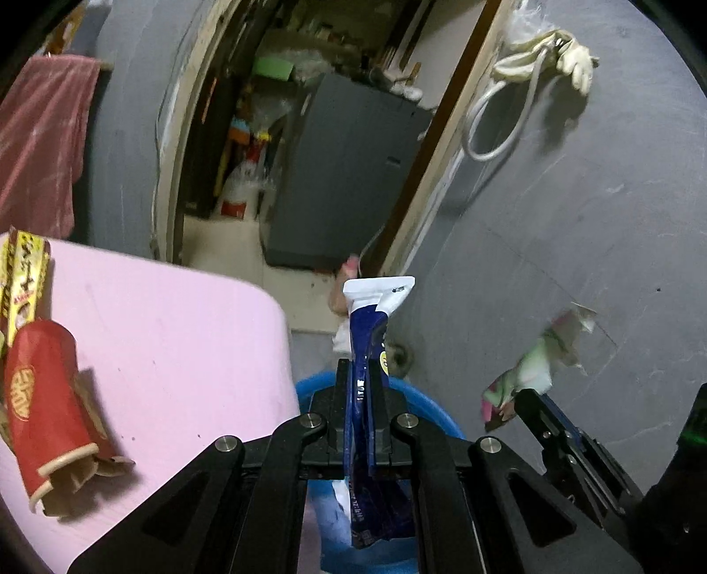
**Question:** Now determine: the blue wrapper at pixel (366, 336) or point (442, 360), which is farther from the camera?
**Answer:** point (442, 360)

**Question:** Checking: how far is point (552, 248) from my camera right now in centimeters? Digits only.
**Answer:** 49.4

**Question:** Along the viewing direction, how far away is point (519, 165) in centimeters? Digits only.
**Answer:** 57.1

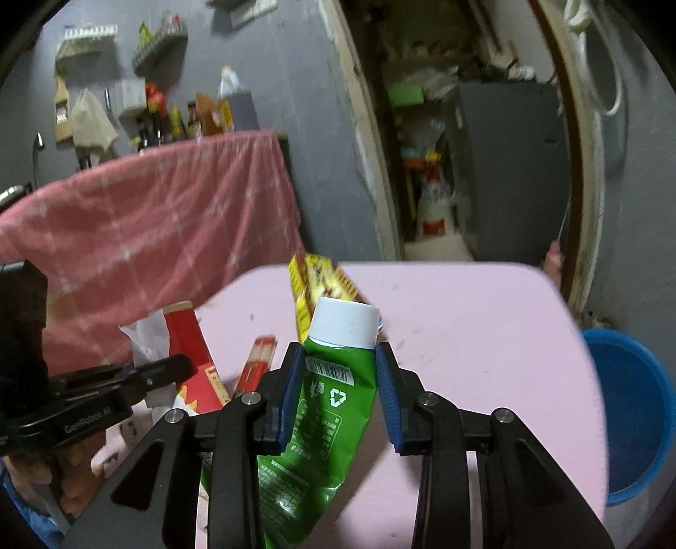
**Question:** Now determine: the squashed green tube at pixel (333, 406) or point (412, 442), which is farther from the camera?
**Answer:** squashed green tube at pixel (333, 406)

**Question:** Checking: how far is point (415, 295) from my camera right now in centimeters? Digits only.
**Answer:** 25.8

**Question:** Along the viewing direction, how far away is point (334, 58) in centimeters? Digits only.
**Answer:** 51.6

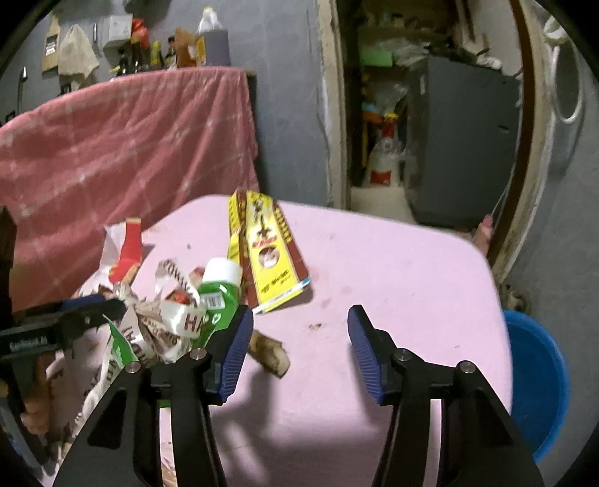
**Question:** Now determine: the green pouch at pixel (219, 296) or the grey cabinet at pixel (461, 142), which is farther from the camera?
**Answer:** grey cabinet

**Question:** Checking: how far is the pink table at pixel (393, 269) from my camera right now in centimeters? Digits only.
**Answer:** 20.0

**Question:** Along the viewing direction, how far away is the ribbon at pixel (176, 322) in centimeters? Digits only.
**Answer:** 12.4

